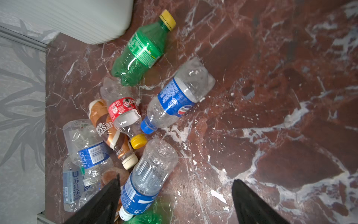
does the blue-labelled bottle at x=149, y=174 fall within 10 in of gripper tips Yes
